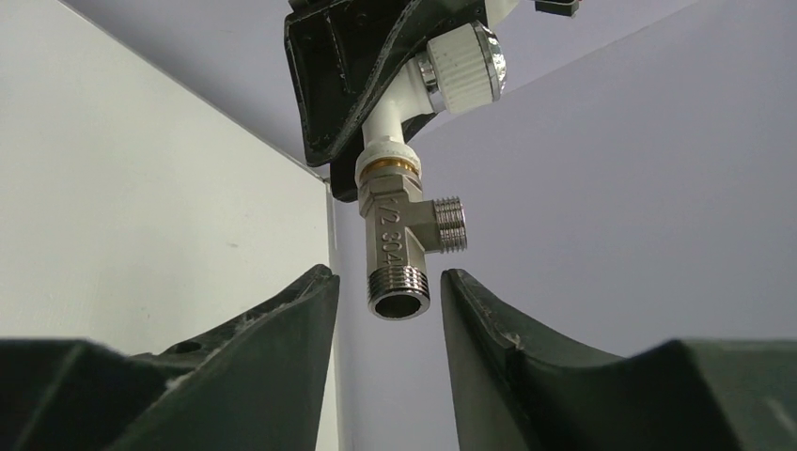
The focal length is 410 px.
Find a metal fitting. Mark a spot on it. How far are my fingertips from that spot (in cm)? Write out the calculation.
Where the fingertips would meet: at (388, 273), depth ~ 14.9 cm
Metal fitting: at (414, 225), depth ~ 14.5 cm
Ahead = object depth - fingertip depth = 14.5 - 14.9 = -0.4 cm
Right of the fingertips ~ 0.9 cm
Down from the fingertips ~ -1.7 cm
Straight-line distance = sqrt(ahead**2 + right**2 + down**2) = sqrt((-0.4)**2 + 0.9**2 + (-1.7)**2) = 2.0 cm
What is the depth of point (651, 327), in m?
0.597
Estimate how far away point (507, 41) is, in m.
0.756
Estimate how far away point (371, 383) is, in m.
0.813
